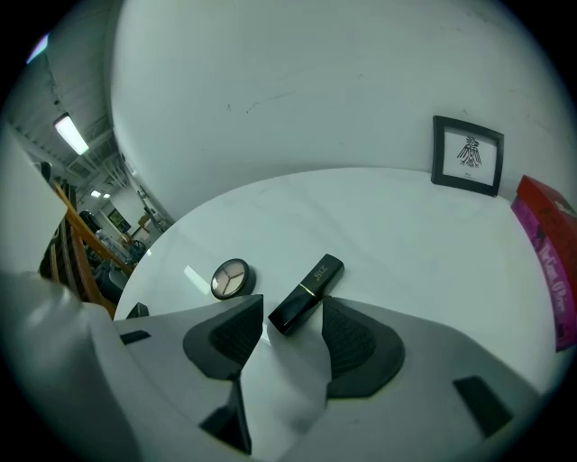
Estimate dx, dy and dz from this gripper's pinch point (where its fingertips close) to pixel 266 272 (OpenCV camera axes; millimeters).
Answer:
(-18, -6, 40)

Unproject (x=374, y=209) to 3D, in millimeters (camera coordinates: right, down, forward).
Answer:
(115, -28, 163)

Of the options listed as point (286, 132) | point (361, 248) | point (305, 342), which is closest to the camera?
point (305, 342)

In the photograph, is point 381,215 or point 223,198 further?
point 223,198

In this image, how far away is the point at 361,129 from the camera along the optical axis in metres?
0.201

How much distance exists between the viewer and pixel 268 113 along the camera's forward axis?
0.836 feet

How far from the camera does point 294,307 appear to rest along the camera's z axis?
0.097 metres

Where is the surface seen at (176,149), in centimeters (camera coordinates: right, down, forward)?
(-57.4, -41.5, 51.8)

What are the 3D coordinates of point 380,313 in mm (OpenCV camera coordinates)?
(57, 52, 68)

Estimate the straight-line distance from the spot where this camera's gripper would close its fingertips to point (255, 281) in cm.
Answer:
4.5

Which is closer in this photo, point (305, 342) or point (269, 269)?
point (305, 342)

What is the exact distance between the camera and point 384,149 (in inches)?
8.00

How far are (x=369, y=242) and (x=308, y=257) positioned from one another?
6.8 cm

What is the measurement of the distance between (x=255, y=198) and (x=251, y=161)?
178 millimetres

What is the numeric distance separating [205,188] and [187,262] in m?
0.580

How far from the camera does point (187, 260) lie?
0.207m

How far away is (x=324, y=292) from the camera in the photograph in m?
0.105

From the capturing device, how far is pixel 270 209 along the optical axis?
236mm

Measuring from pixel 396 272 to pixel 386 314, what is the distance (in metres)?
0.055

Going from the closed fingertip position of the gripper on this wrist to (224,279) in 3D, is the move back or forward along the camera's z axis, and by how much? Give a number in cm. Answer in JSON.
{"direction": "forward", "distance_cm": 2.7}

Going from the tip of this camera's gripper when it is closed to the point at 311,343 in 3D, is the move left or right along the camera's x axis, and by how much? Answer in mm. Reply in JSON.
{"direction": "right", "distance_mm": 25}

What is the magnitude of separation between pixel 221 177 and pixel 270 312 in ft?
1.827

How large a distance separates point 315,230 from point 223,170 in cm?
47.9

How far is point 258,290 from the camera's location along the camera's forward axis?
133 mm

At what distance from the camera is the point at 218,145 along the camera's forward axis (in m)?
0.392

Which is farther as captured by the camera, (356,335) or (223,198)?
(223,198)

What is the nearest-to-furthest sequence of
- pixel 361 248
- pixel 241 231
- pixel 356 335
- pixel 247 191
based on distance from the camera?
pixel 356 335 → pixel 361 248 → pixel 241 231 → pixel 247 191
